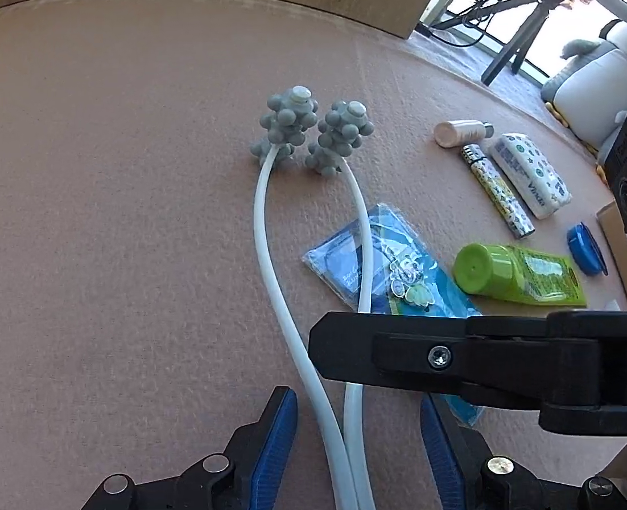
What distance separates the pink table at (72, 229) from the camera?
12.7 centimeters
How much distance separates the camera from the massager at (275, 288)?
14.1 centimeters
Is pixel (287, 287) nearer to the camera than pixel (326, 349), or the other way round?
pixel (326, 349)
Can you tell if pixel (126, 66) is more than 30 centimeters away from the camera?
nope
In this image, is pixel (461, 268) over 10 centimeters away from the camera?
yep
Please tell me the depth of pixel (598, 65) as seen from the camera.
36.4 centimeters
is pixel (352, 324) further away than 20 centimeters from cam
nope
